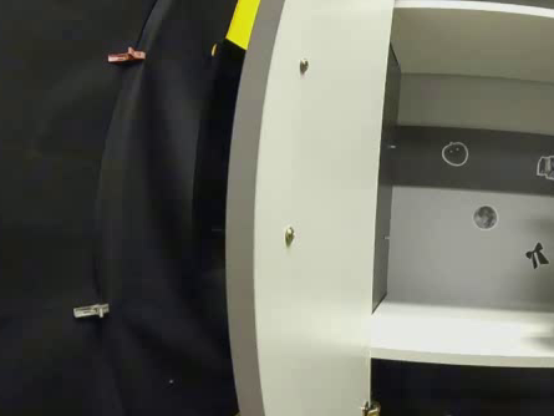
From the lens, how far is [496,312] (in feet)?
1.654

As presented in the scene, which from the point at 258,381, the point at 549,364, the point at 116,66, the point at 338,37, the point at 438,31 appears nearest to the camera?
the point at 258,381

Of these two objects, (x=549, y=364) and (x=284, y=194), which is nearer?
(x=284, y=194)

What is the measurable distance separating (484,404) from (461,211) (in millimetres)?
373

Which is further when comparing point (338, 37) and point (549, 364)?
point (549, 364)

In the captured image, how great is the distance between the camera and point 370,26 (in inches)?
12.37

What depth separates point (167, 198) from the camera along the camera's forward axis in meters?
0.975

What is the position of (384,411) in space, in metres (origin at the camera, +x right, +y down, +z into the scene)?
(0.145, 0.357, 0.525)

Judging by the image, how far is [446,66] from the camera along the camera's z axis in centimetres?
57.2

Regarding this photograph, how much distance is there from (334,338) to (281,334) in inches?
3.77

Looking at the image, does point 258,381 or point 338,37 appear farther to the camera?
point 338,37

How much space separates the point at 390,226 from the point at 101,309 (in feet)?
2.422

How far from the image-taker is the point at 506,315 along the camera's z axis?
1.571 feet

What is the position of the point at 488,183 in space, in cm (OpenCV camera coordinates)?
(34.2, -5.2, 58.5)

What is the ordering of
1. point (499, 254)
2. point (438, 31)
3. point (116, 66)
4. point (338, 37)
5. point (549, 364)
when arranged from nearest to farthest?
1. point (338, 37)
2. point (549, 364)
3. point (438, 31)
4. point (499, 254)
5. point (116, 66)

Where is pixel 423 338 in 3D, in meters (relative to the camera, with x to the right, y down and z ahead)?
(0.162, 0.170, 0.410)

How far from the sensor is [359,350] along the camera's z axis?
343 millimetres

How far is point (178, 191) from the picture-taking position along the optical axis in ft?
3.179

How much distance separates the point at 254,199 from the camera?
17.0 cm

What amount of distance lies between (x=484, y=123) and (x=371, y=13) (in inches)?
15.24

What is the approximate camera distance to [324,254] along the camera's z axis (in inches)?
10.06

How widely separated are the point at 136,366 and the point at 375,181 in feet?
2.970

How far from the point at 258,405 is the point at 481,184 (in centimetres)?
56.4
